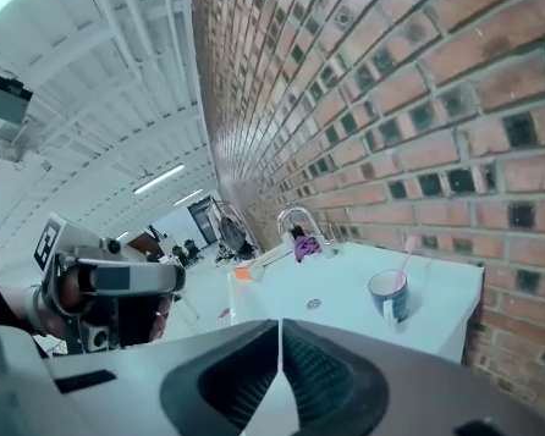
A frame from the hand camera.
Q1. The point at (x=130, y=158) is further than the point at (x=193, y=324) by how much? Answer in a sentence.
A1. The point at (x=130, y=158) is farther from the camera than the point at (x=193, y=324) by 46.6 centimeters.

Q2. Say the depth of the cup near (x=387, y=293). Answer in a sentence.
A2. The image puts the cup near (x=387, y=293) at a depth of 29.3 centimeters.

Q3. Please determine whether the point at (x=385, y=92) is closer to the camera than the point at (x=409, y=207).
A3. yes

Q4. What's the camera depth reading for the point at (x=449, y=221)? Answer in a sentence.
A4. The point at (x=449, y=221) sits 27.0 centimeters from the camera.

Q5. Between the point at (x=130, y=158) and the point at (x=193, y=324), what's the distance? Answer in a sentence.
A5. The segment joining the point at (x=130, y=158) and the point at (x=193, y=324) has a length of 308.3 centimeters.

Q6. From this vantage point, how far off is the point at (x=374, y=130)? Answer in a sentence.
A6. The camera sees the point at (x=374, y=130) at a depth of 34.6 centimeters.

Q7. I want to know how far the cup near (x=387, y=293) is from the point at (x=374, y=130). Answer in a sentence.
A7. distance from the cup near (x=387, y=293) to the point at (x=374, y=130) is roughly 33.4 centimeters

Q8. What's the range from the camera to the point at (x=110, y=224)? Answer in a sentence.
A8. The camera is separated from the point at (x=110, y=224) by 431.7 centimeters.

